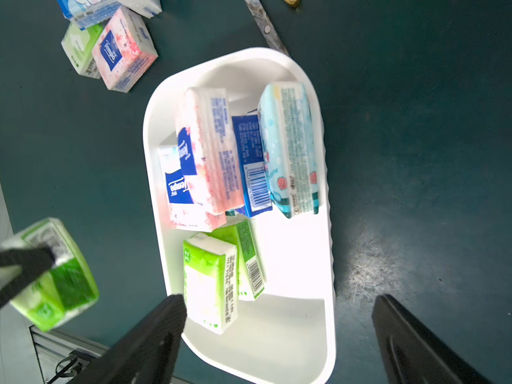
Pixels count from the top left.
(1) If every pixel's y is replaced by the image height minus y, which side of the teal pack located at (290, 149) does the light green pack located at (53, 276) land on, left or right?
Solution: left
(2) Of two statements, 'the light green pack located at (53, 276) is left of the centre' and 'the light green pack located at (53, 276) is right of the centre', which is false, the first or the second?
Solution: the second
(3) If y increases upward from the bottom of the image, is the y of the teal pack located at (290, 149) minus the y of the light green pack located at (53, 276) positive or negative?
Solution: positive
